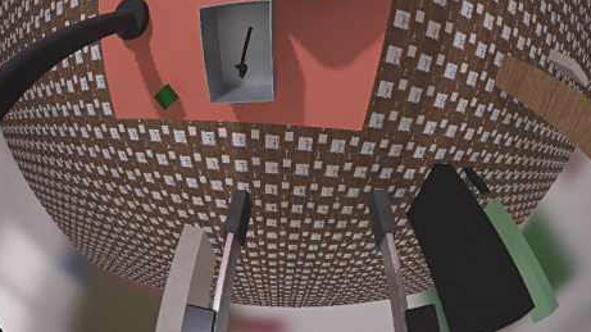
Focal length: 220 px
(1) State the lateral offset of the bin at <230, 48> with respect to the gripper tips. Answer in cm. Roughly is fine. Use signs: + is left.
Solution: 15
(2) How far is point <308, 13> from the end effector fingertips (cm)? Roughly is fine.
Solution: 34
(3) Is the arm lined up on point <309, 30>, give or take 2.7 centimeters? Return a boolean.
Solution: false
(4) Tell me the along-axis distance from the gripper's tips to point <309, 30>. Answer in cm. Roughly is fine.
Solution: 33
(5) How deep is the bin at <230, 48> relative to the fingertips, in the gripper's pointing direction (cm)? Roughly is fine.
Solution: 31
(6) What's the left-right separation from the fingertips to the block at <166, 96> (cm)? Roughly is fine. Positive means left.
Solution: 29
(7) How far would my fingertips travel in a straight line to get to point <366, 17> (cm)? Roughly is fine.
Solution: 36
